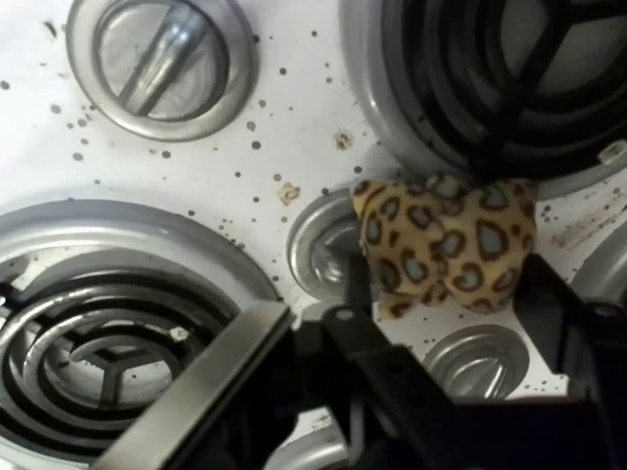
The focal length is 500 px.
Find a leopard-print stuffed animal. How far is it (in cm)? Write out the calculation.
Pixel: (447, 231)
Edges: (363, 249), (533, 239)
Apparent size = sqrt((533 - 363)^2 + (249 - 239)^2) = 170 px
Actual size: about 5.4 cm
Depth = focal length * actual size / apparent size = 500 * 5.4 / 170 = 15.9 cm
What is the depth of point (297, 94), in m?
0.164
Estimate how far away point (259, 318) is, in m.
0.121
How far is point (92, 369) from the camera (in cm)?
20.5
